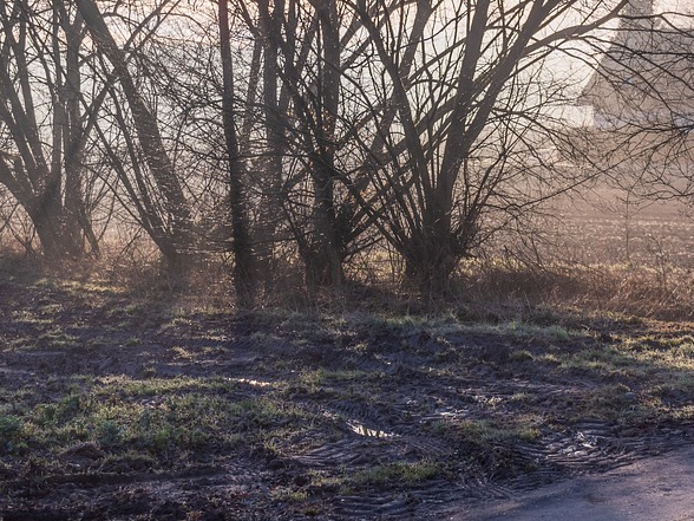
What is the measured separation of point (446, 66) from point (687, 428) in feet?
29.2

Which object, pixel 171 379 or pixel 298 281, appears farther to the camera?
pixel 298 281

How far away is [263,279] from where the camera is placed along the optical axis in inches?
657

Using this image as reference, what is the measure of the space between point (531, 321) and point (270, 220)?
4566mm

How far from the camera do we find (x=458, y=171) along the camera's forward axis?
16154 millimetres

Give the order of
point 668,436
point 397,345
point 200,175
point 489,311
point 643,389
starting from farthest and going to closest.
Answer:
1. point 200,175
2. point 489,311
3. point 397,345
4. point 643,389
5. point 668,436

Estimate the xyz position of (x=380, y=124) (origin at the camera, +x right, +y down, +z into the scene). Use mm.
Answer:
(474, -1892, 15508)

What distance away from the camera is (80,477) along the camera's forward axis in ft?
21.9

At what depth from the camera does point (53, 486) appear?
655cm

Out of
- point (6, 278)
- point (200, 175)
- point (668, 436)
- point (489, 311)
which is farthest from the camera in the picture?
point (6, 278)

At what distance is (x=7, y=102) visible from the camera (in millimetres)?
23455

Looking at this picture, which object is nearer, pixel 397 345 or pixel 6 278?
pixel 397 345

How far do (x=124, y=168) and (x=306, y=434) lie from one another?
13.5 metres

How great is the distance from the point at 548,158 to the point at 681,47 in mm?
2424

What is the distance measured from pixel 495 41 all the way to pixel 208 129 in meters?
4.23

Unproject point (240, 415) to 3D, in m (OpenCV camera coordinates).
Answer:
(-0.75, 1.10, 8.13)

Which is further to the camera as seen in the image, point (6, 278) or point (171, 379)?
point (6, 278)

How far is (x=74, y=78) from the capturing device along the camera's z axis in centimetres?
2197

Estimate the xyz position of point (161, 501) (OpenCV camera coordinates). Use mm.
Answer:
(-997, 1309, 6295)

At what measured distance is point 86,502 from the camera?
626 cm

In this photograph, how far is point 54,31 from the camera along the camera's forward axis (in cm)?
1921

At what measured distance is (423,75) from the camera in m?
15.6

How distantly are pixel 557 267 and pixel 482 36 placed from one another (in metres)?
3.76
